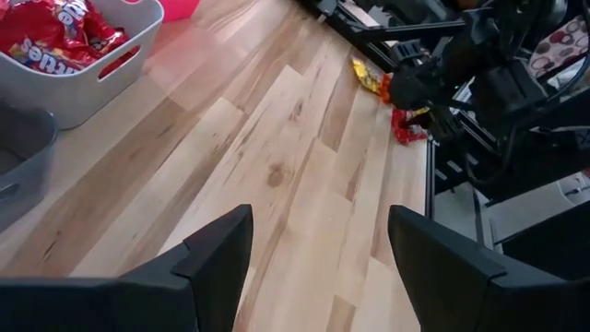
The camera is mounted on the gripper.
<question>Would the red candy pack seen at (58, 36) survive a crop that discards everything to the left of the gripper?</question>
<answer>No</answer>
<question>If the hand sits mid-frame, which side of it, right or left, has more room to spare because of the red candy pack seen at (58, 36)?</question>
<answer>Right</answer>
